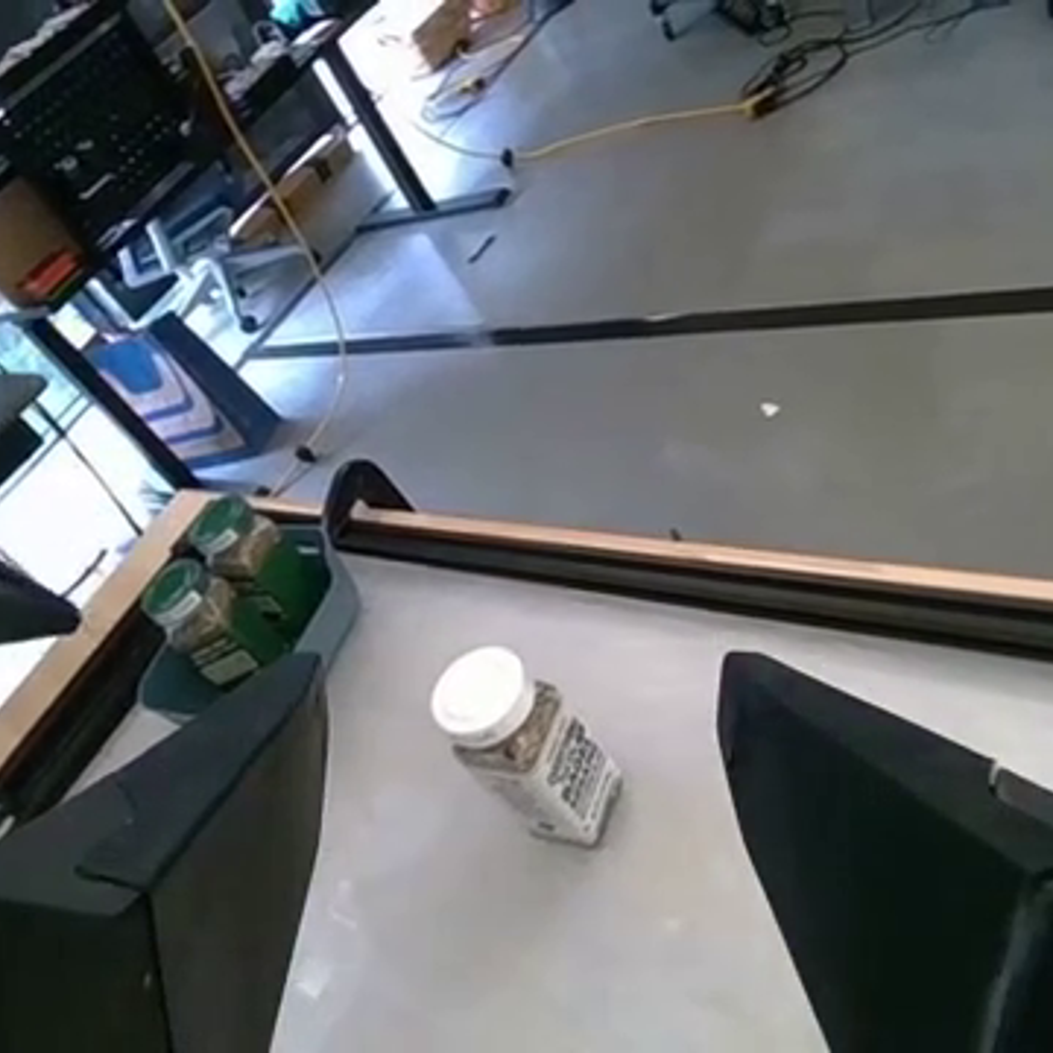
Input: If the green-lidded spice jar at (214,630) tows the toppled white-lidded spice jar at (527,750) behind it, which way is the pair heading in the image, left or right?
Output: left
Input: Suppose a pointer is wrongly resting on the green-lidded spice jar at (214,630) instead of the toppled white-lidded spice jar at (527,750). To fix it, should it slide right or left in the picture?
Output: right
